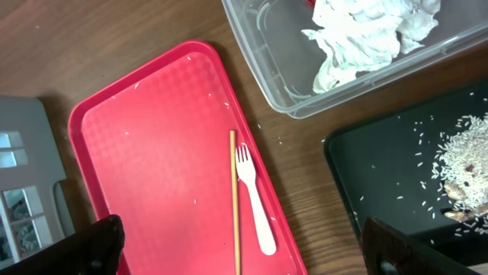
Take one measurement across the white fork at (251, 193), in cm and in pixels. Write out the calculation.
Physical size ≈ 15.8 cm
Endpoints: (239, 147), (269, 254)
Apparent size = √((269 - 239)² + (254 - 147)²) = 111 px
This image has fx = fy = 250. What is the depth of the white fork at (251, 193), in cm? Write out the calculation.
Depth = focal length × physical size / apparent size = 250 × 15.8 / 111 = 35.6 cm
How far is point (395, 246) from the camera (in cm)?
7.4
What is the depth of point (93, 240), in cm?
7.6
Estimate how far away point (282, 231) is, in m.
0.348
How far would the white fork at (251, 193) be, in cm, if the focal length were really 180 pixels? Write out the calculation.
Depth = focal length × physical size / apparent size = 180 × 15.8 / 111 = 25.6 cm
